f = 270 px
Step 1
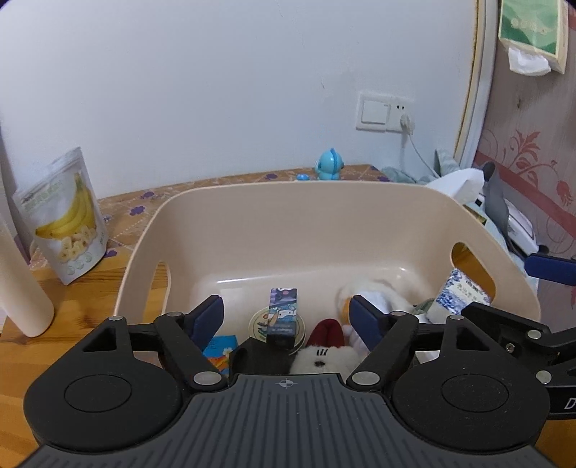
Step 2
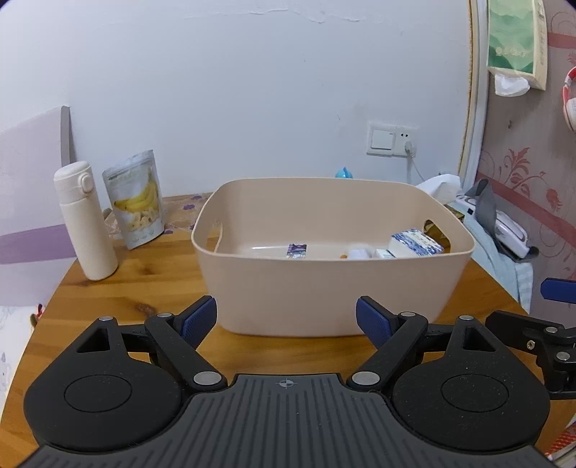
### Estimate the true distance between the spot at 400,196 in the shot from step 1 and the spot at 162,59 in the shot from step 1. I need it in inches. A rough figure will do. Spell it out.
seventeen inches

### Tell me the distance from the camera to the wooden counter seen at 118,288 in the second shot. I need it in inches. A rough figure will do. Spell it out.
thirteen inches

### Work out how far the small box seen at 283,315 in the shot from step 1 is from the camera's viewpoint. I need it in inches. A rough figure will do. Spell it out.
eight inches

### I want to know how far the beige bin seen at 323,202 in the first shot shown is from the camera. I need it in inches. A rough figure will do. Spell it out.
eleven inches

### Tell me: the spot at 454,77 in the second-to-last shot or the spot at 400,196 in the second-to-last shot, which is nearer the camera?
the spot at 400,196 in the second-to-last shot

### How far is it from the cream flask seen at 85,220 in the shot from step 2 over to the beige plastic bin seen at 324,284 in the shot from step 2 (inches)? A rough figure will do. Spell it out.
thirteen inches

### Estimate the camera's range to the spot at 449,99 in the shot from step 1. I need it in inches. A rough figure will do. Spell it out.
twenty-three inches

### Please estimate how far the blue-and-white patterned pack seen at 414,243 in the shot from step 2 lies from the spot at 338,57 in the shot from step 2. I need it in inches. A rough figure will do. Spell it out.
twenty-one inches

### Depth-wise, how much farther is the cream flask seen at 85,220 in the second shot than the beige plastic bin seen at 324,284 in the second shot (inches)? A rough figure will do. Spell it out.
three inches

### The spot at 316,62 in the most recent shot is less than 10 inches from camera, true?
no

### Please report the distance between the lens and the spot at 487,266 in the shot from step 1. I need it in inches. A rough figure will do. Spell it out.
eight inches

